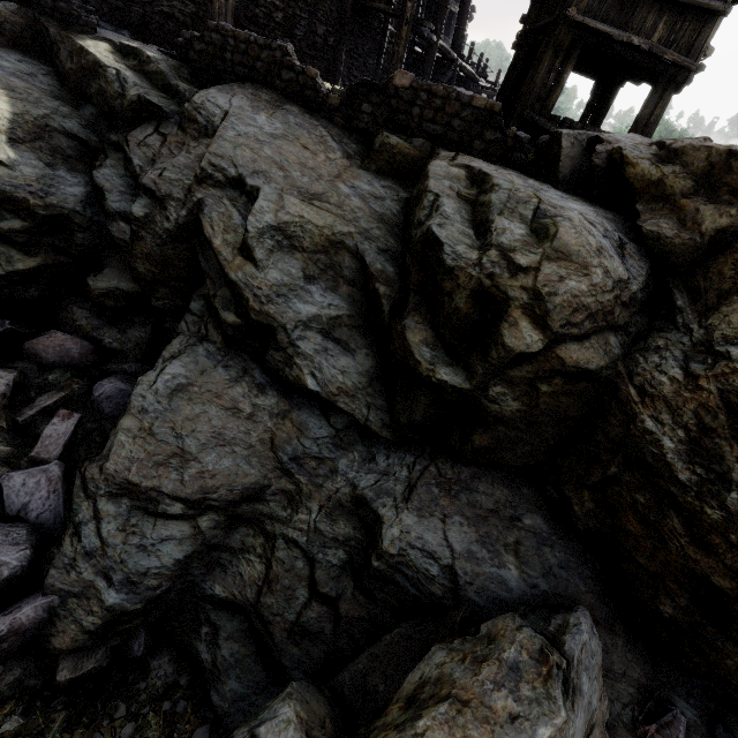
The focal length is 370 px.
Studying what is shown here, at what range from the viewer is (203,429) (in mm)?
4844

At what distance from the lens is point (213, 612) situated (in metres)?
4.56

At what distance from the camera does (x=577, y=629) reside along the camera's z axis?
3537mm

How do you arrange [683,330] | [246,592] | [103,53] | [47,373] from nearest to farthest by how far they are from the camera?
1. [683,330]
2. [246,592]
3. [47,373]
4. [103,53]

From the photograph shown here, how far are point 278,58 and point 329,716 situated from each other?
29.9ft

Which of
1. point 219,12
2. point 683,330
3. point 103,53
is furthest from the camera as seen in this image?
point 219,12

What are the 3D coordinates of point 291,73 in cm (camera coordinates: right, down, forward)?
(-137, -520, 649)

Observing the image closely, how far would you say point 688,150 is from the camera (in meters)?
4.18

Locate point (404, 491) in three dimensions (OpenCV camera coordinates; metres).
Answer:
(0.44, 1.54, 4.62)

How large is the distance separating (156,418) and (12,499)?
1884mm

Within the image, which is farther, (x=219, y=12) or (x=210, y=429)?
(x=219, y=12)

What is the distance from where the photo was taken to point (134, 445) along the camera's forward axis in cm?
460

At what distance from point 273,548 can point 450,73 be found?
17.8 meters

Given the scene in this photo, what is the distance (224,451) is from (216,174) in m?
4.25

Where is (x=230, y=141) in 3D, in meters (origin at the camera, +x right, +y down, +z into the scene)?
(-2.24, -3.68, 5.96)

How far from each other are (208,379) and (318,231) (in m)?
2.68

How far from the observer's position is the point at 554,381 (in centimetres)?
399

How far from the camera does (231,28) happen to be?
6562 millimetres

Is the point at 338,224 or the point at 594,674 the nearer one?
the point at 594,674

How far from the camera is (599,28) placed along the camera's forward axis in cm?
875

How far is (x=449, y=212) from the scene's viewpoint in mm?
4492

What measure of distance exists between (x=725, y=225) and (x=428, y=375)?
3.61 meters

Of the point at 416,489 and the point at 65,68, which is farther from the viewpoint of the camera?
the point at 65,68
